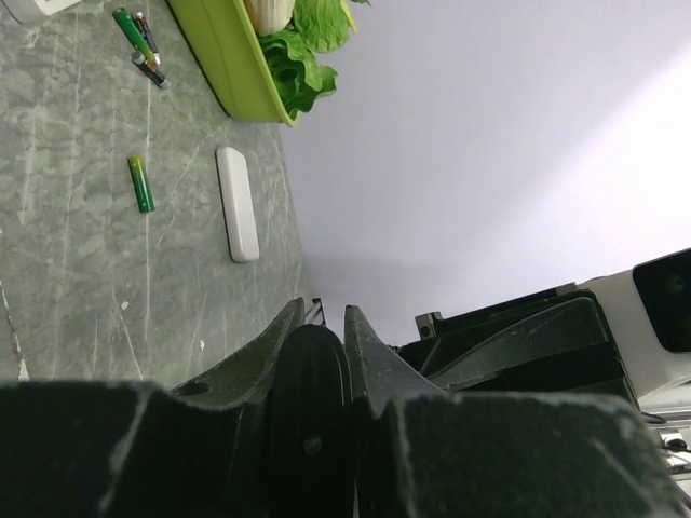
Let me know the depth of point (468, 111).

75.1 cm.

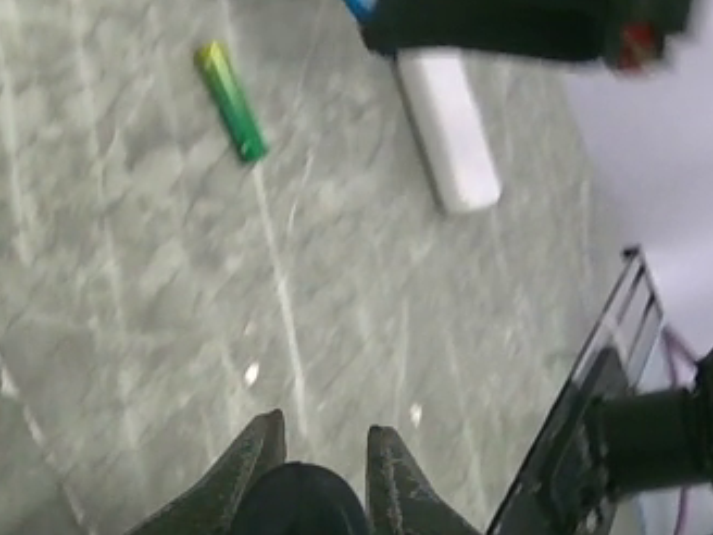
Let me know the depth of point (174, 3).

30.5 cm.

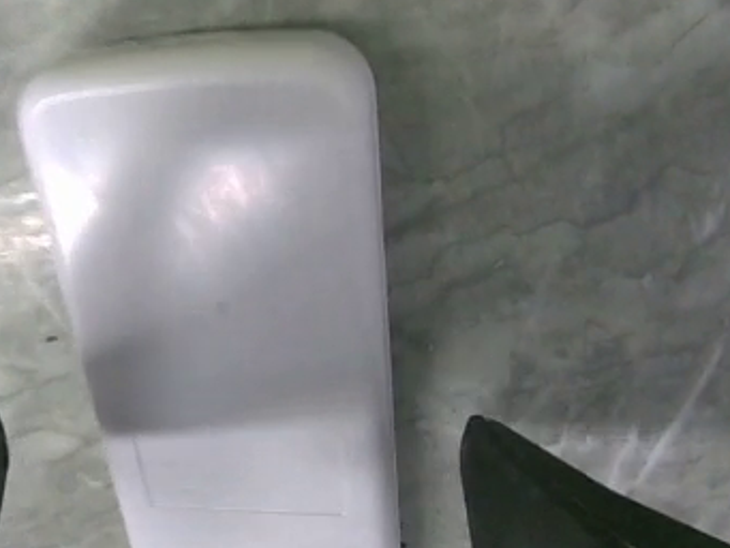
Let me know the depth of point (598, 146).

13.7 cm.

